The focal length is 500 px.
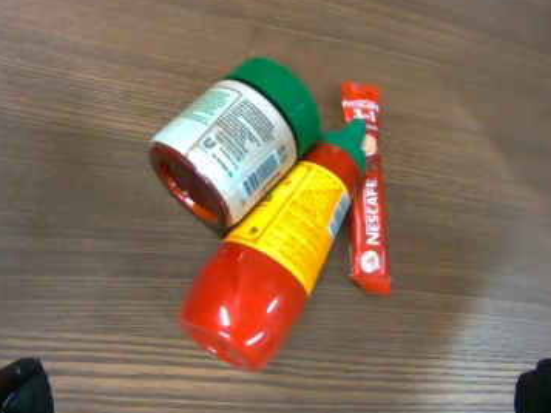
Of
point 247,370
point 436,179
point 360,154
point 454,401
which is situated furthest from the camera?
point 436,179

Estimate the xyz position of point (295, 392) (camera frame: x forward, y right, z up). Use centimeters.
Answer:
(31.2, 1.3, -11.7)

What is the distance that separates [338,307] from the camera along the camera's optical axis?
334 millimetres

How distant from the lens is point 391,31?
401 mm

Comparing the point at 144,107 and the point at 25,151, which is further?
the point at 144,107

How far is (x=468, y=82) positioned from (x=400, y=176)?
0.116 metres

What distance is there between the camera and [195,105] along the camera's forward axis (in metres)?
0.276

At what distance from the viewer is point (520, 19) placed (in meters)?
0.455

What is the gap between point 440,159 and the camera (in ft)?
1.276

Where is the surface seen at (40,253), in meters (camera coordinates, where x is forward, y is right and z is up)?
(0.282, -0.131, -0.026)

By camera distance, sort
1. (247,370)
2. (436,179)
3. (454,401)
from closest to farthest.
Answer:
(247,370)
(454,401)
(436,179)

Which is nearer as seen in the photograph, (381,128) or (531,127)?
(381,128)

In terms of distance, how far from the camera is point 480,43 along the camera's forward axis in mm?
431

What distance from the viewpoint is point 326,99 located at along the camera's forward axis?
366 mm

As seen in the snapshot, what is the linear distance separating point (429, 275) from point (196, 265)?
0.171 metres

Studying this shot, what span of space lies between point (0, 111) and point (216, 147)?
5.29 inches

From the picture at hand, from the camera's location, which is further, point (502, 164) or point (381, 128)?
point (502, 164)

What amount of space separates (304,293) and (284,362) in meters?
0.066

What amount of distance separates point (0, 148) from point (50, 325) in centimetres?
10.4

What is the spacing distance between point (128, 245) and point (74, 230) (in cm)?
3.1

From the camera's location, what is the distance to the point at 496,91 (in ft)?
1.394

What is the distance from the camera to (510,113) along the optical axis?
0.425m

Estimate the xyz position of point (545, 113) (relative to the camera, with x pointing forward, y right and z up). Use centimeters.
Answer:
(44.0, 24.3, 8.4)
